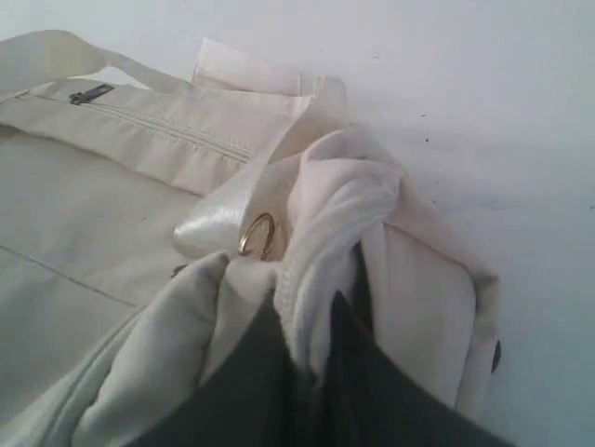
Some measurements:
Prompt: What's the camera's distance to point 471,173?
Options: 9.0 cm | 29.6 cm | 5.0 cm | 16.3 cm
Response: 29.6 cm

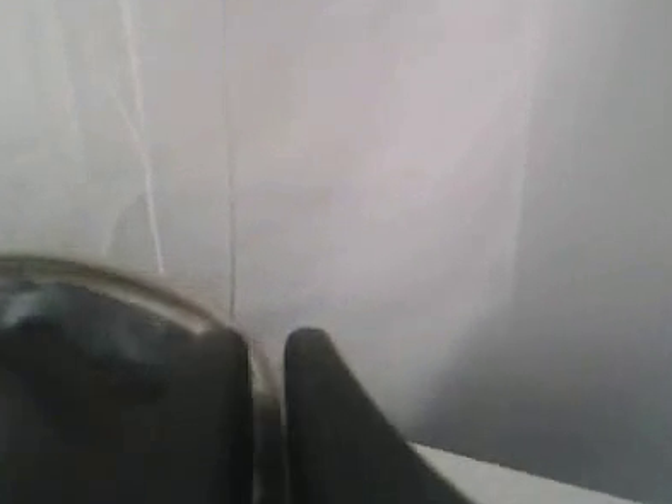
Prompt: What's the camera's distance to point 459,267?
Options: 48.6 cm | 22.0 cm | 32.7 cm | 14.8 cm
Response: 48.6 cm

